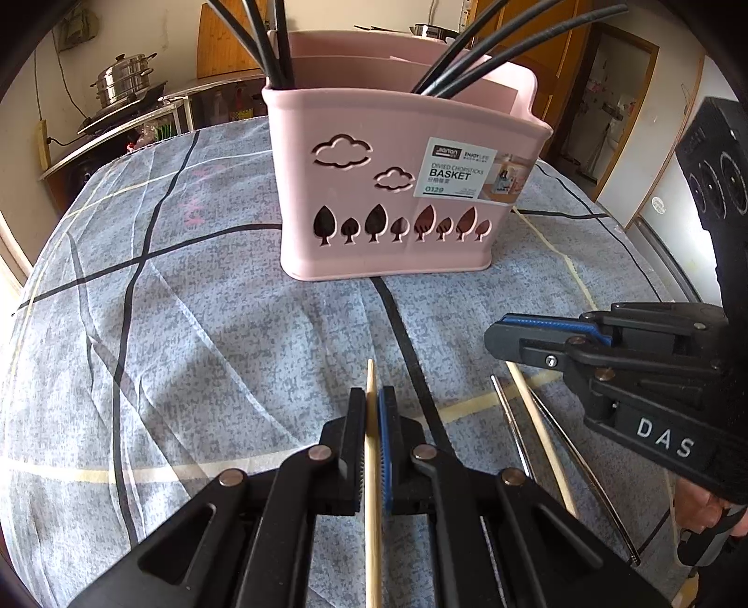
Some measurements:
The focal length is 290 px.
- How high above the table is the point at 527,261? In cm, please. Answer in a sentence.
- It's 0.0 centimetres up.
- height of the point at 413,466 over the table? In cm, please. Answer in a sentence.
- It's 4.1 centimetres up.
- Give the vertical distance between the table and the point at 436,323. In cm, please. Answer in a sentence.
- It's 0.0 centimetres up.
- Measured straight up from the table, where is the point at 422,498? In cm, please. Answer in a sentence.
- Its height is 4.7 centimetres.
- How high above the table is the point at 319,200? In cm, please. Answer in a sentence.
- Its height is 4.8 centimetres.
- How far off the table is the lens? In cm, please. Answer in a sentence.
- The camera is at 12.6 centimetres.
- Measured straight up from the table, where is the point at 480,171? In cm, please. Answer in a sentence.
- Its height is 7.0 centimetres.
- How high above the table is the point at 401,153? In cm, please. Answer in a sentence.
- Its height is 7.5 centimetres.
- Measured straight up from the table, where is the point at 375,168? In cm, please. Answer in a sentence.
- It's 6.6 centimetres up.
